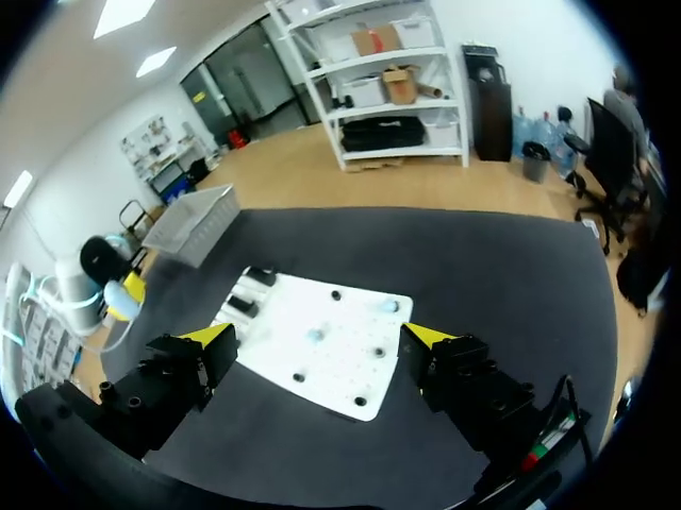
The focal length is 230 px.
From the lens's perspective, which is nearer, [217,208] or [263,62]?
[217,208]

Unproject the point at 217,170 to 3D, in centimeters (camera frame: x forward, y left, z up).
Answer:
(373.0, 204.4, 147.0)

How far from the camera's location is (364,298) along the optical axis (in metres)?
0.291

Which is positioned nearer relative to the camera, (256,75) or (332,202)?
(332,202)

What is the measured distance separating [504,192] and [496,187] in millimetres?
85

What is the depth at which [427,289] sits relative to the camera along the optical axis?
0.271 m

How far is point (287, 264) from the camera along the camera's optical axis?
39.0cm

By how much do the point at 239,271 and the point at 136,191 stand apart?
417.3 centimetres

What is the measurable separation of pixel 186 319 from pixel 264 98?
415.2 centimetres

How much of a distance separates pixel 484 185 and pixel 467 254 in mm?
1496

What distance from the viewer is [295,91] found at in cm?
307.9

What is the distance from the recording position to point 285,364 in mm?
260

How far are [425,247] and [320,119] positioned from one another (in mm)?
3803

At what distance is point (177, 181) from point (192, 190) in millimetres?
338

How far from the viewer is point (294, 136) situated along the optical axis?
3375 mm

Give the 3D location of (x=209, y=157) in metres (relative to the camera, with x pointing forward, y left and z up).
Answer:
(3.959, 2.424, 1.881)

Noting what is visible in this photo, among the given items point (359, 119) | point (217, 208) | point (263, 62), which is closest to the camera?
point (217, 208)

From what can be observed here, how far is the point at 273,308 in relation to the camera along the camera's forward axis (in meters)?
0.328

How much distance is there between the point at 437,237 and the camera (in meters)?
0.318

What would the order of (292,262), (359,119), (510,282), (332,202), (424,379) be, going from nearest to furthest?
1. (424,379)
2. (510,282)
3. (292,262)
4. (332,202)
5. (359,119)

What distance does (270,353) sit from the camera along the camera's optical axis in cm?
27.7

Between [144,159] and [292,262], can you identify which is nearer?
[292,262]

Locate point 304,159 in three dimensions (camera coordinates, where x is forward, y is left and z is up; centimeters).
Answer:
(252.9, 25.1, 105.0)
